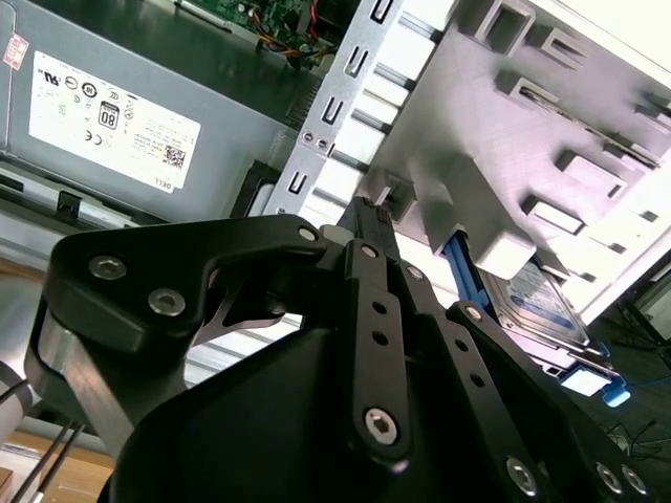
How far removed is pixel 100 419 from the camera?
70 millimetres

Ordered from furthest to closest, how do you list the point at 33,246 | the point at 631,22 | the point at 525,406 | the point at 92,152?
1. the point at 33,246
2. the point at 631,22
3. the point at 92,152
4. the point at 525,406

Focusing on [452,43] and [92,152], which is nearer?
[92,152]

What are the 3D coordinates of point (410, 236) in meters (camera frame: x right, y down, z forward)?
(0.074, -0.013, 0.405)

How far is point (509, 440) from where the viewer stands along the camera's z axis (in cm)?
7.1

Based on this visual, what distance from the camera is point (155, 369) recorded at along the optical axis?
73 mm

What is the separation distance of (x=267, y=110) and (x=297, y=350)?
0.150m

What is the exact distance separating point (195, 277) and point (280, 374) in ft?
0.086

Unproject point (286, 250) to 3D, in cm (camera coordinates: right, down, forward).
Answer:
(-1.2, 0.0, 10.6)

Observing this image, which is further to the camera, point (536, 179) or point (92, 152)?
point (536, 179)

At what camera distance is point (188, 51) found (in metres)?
0.305

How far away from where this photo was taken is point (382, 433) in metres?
0.064

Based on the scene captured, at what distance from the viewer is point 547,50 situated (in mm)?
290

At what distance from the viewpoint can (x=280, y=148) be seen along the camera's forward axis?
7.93 inches

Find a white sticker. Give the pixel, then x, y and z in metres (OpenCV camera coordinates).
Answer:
(113, 119), at (-0.106, -0.062, 0.198)

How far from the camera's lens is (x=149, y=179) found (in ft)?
0.701

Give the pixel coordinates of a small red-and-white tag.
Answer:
(13, 49)

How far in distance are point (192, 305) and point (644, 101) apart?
390mm
